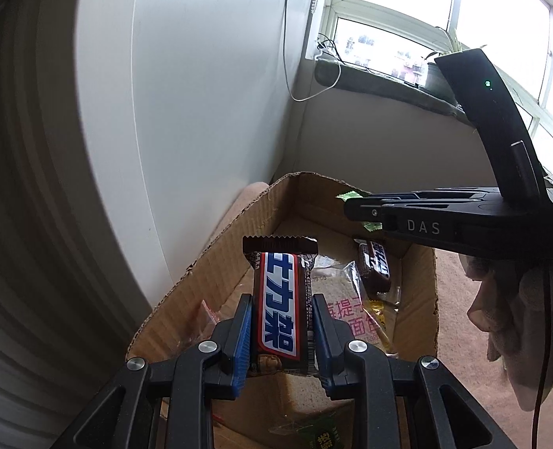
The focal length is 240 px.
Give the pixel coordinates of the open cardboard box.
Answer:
[216,261]

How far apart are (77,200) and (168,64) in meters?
0.09

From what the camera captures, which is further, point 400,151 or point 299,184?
point 400,151

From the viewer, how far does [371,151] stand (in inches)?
26.32

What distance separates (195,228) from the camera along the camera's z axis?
0.756 feet

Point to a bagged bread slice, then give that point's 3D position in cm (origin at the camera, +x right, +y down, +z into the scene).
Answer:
(346, 304), at (5.0, 5.6, 16.0)

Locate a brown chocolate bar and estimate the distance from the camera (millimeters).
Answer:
(281, 312), 102 millimeters

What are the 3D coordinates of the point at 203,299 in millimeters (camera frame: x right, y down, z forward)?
(-54, 55, 167)

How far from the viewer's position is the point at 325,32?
99.7cm

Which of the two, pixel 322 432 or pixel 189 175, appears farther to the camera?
pixel 189 175

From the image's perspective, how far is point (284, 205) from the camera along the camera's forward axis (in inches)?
10.90

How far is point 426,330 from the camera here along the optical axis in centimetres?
14.2

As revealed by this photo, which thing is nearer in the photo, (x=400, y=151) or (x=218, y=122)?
(x=218, y=122)

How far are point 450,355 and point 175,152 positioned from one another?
0.31 meters

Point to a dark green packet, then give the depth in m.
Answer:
(319, 441), 0.100 m

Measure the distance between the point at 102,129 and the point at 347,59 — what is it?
1.47 m

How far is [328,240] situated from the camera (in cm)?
27.3

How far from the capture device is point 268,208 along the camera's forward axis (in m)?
0.24

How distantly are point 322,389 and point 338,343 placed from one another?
0.229ft

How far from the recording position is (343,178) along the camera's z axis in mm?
747

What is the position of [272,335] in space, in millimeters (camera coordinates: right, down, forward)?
(-2, 47, 95)
